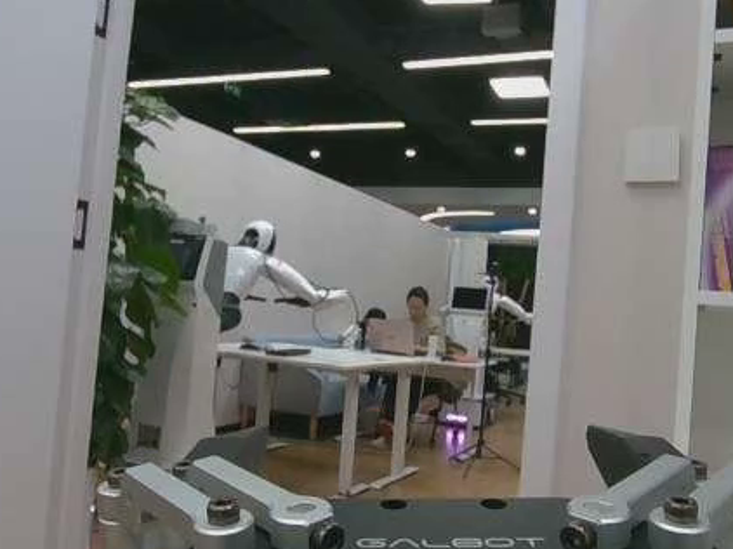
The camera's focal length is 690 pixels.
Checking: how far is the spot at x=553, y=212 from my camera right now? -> 1.18 m.
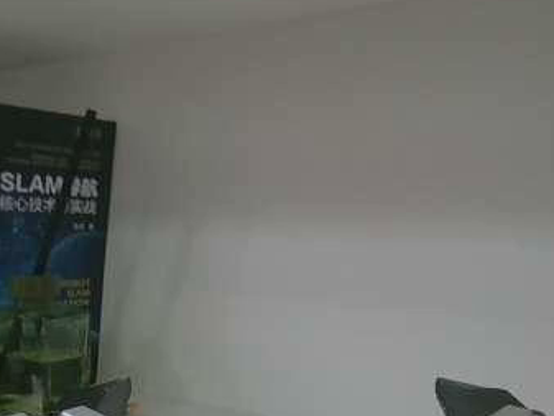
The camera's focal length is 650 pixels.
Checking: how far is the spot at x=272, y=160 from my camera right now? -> 0.53 m.
